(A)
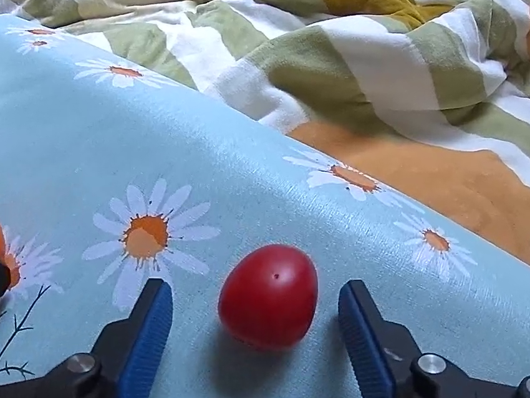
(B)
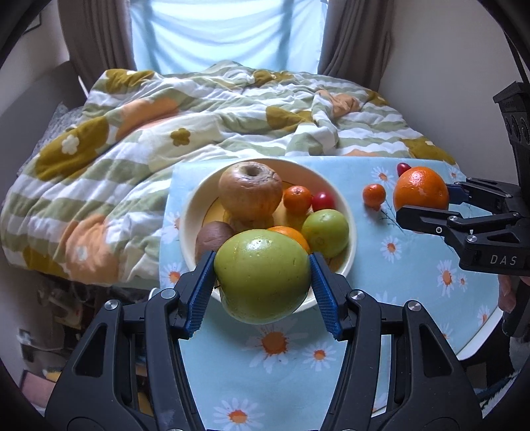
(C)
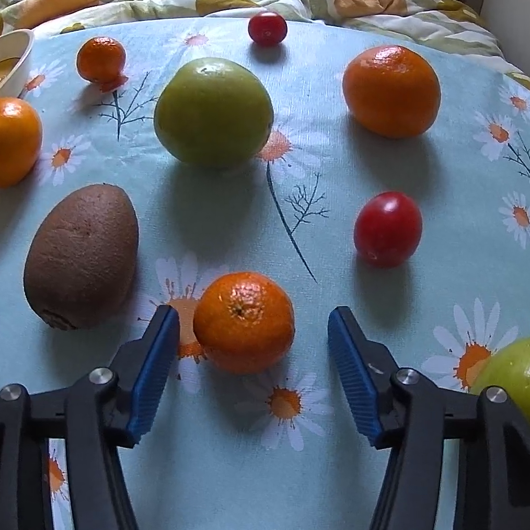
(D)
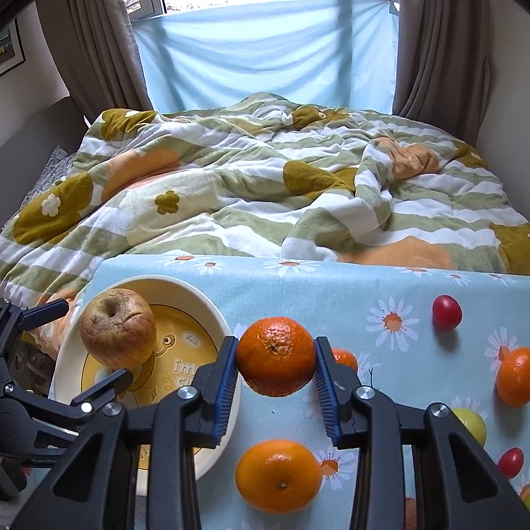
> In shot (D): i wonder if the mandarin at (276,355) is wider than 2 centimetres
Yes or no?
yes
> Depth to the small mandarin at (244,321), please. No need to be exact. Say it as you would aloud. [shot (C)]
ten centimetres
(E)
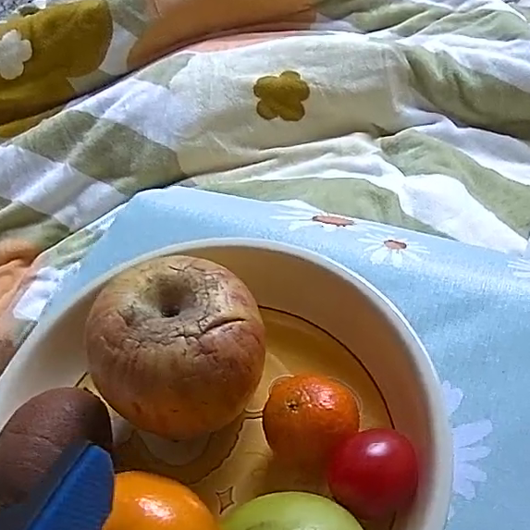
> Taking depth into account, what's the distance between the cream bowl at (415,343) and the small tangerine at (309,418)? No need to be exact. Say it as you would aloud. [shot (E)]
five centimetres
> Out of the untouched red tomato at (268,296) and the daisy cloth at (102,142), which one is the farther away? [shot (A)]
the daisy cloth
